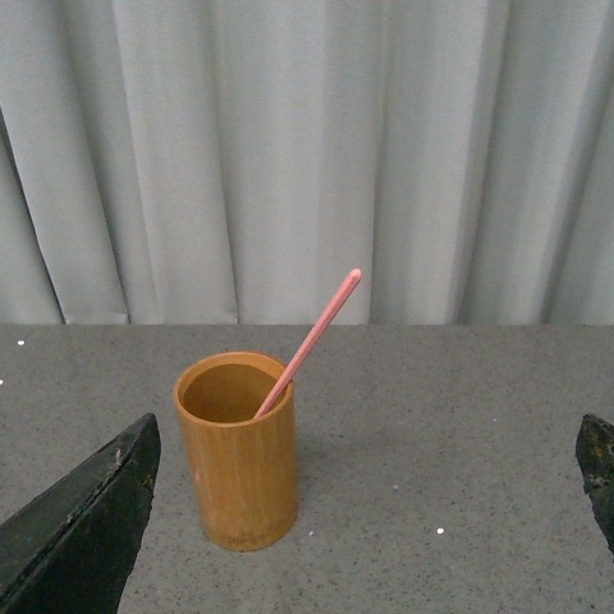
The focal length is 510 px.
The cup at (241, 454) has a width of 7.3 cm.
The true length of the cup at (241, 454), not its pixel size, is 14.6 cm.
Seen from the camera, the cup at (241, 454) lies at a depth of 32.8 cm.
